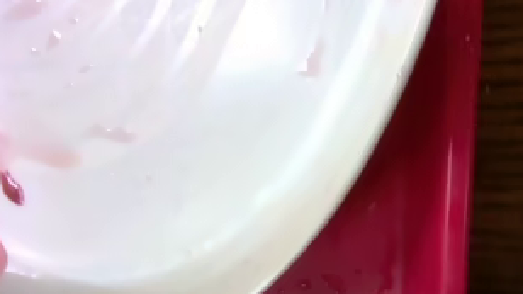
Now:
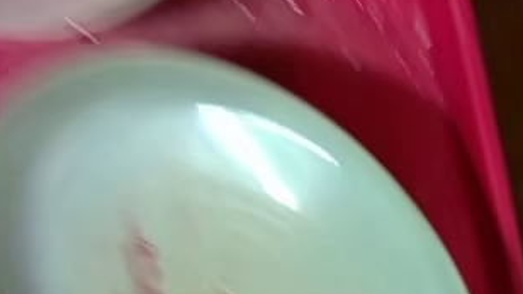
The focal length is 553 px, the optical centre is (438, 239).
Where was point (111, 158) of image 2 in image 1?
out of view
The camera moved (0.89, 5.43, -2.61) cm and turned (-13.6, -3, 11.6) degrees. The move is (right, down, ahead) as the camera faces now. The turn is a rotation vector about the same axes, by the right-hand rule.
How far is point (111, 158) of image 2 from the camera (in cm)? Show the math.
In image 1: out of view, so can't triangulate
Depth ≈ 16.3 cm
